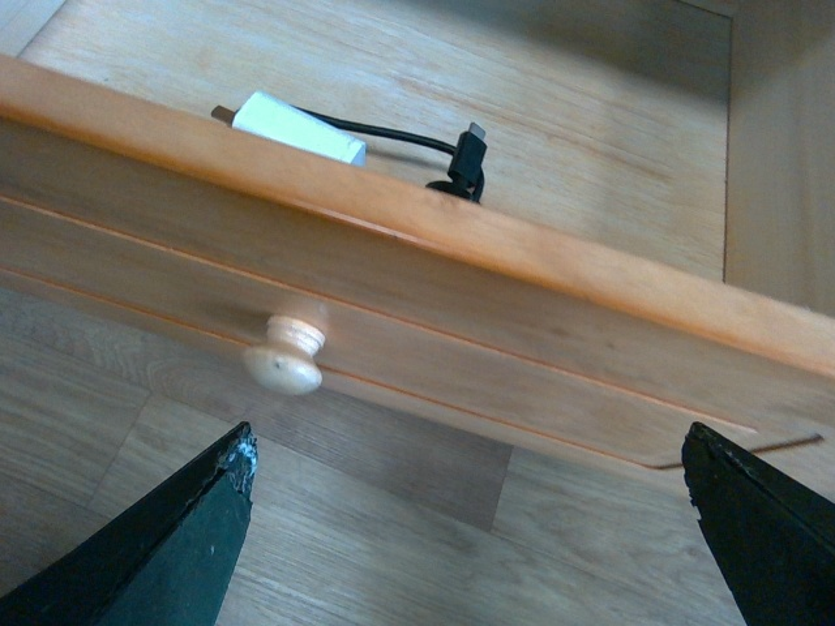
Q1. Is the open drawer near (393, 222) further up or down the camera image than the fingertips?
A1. In the camera image, the open drawer near (393, 222) appears further up.

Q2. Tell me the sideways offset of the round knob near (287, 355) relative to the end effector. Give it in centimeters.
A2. Around 4.6 cm to the left.

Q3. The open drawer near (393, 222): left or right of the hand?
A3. Left, as far as I can tell.

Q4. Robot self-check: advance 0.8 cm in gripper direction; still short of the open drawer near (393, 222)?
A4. yep

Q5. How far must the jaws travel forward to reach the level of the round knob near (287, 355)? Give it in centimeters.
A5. Still 4.8 cm.

